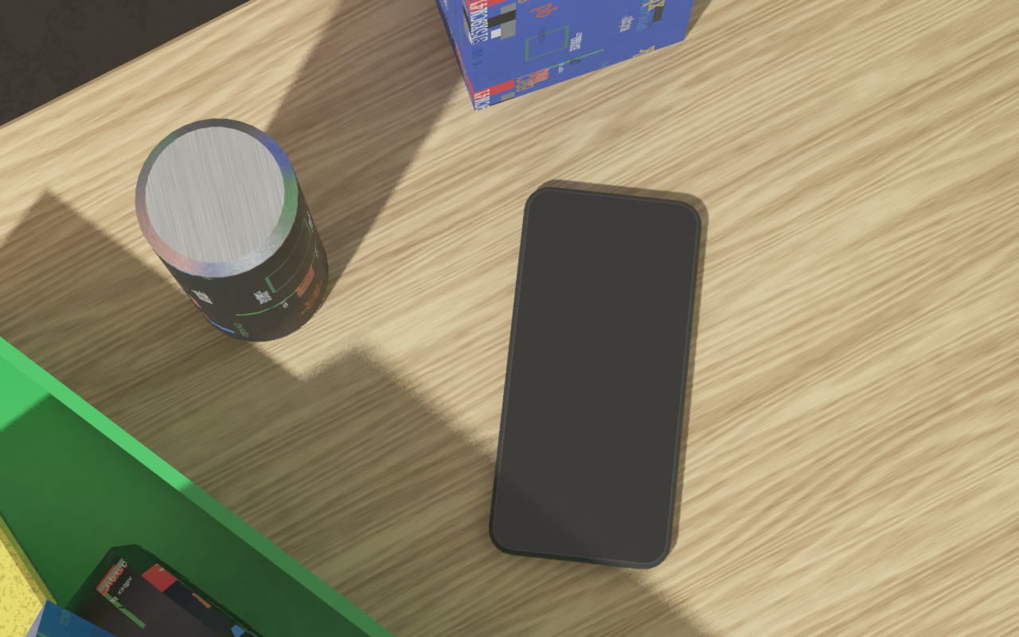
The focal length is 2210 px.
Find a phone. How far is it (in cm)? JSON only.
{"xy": [595, 378], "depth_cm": 82.9}
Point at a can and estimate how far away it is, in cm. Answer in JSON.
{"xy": [233, 228], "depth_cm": 71.0}
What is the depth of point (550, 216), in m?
0.84
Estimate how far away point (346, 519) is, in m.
0.83
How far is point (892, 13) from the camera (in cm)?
86.3
